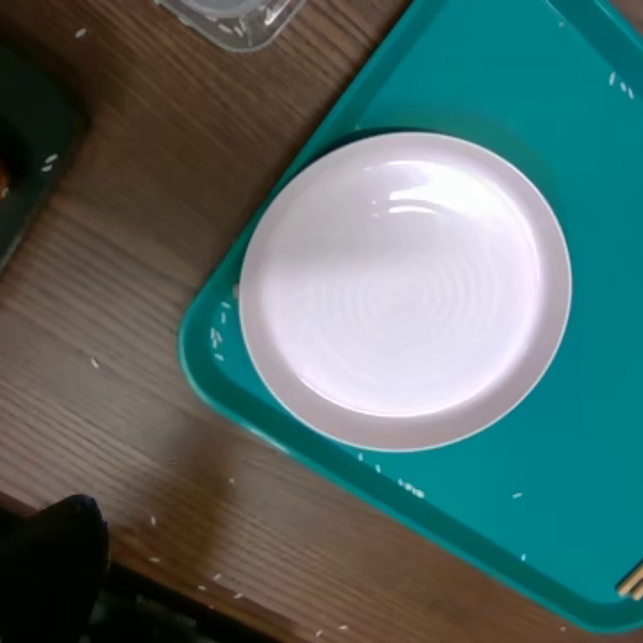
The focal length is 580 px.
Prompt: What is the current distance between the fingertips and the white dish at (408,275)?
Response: about 24.9 cm

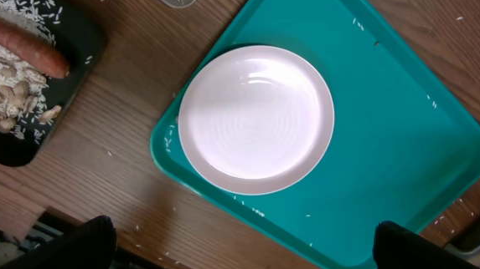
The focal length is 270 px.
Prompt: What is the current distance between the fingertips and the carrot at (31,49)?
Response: about 28.6 cm

